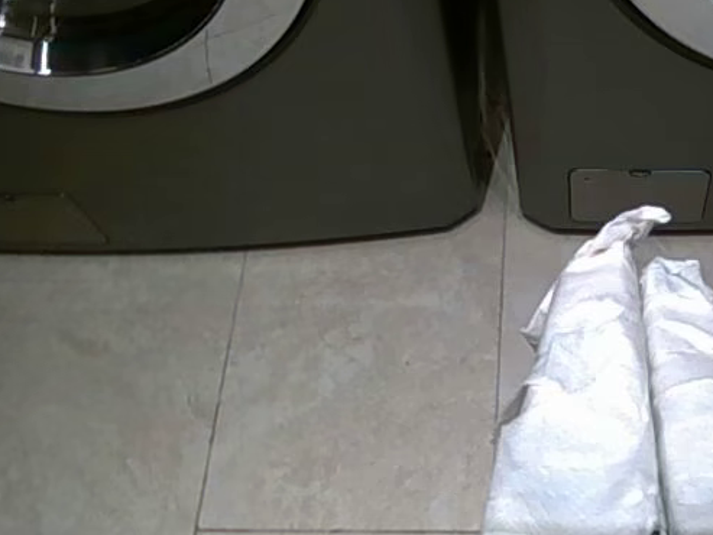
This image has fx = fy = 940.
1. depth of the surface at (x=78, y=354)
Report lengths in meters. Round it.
It's about 1.30 m away.
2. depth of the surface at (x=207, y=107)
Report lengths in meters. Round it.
It's about 1.05 m away.
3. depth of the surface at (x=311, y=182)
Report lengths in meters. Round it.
It's about 1.17 m away.
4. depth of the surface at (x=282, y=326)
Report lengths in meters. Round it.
It's about 1.25 m away.
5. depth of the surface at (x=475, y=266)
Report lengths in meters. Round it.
It's about 1.23 m away.
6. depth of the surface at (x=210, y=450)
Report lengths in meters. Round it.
It's about 1.18 m away.
